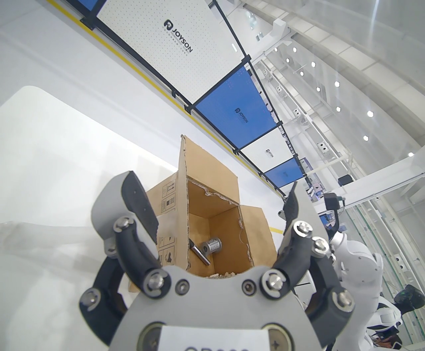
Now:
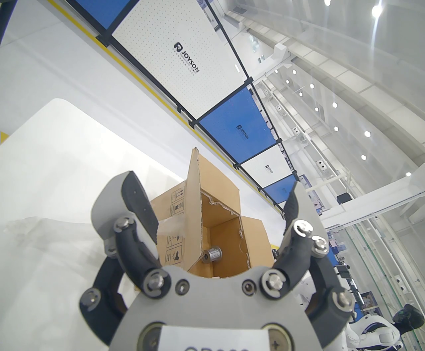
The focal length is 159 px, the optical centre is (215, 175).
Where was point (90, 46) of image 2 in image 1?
[74, 30]
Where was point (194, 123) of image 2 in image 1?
[190, 108]
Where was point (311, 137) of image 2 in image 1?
[313, 118]
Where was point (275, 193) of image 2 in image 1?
[276, 177]
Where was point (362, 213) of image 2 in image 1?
[363, 195]
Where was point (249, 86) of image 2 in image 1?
[248, 66]
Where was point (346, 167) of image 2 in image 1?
[347, 149]
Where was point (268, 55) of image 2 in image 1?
[267, 31]
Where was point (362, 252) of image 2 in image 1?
[362, 232]
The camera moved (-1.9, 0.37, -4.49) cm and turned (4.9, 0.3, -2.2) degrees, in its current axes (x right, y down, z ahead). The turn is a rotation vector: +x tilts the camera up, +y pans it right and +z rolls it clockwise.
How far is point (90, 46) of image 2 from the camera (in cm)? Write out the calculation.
Same point in image 1: (74, 30)
Lens distortion: too large to triangulate
Estimated depth ≈ 147.1 cm
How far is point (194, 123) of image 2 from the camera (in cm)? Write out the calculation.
Same point in image 1: (190, 108)
Lens distortion: small
Corrected for the turn = (190, 108) rotated by (-4.9, -0.3, 2.2) degrees = (192, 123)
Disparity in x = 192 - 194 = -2 px, too small to triangulate
Estimated depth ≈ 260.1 cm
